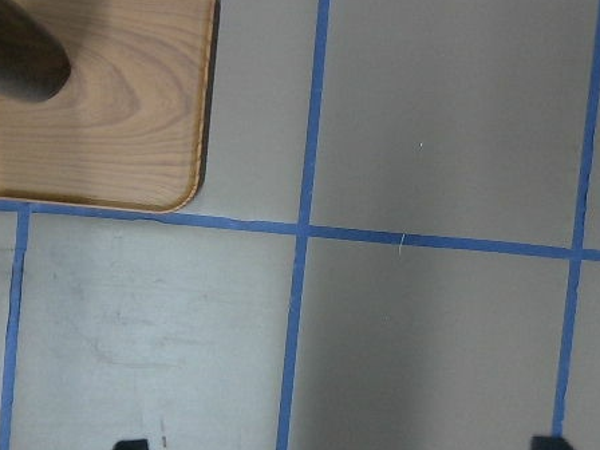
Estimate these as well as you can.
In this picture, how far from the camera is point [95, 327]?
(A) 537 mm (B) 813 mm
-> (A)
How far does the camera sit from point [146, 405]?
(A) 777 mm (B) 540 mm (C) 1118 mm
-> (B)
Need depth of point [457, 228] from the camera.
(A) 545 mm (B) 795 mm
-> (A)
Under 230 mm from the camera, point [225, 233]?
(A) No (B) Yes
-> (A)
